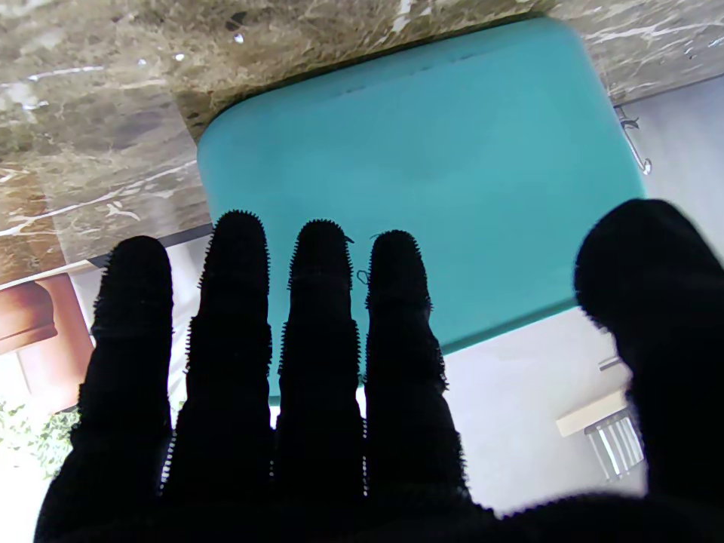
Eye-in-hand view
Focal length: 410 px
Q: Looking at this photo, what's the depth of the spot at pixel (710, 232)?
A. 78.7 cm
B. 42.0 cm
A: A. 78.7 cm
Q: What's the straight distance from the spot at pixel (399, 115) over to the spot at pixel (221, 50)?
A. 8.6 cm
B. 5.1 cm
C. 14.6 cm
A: A. 8.6 cm
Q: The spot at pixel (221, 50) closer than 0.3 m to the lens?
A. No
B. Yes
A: B. Yes
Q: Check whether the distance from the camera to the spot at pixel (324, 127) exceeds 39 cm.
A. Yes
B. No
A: B. No
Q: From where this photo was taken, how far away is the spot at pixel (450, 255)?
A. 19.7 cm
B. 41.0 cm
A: A. 19.7 cm
